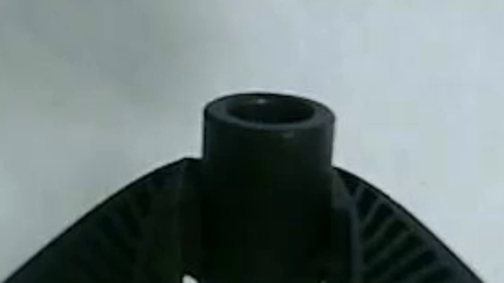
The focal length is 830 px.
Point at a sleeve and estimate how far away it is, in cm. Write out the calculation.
Pixel: (263, 219)
Opposite edges: (202, 227), (333, 232)
Size in pixels = √((333 − 202)² + (232 − 227)²) = 131 px
Real size ≈ 2.0 cm
Depth = focal length × real size / size in pixels = 830 × 2.0 / 131 = 12.7 cm
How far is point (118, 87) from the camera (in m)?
0.165
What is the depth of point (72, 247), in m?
0.111
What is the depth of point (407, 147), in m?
0.167
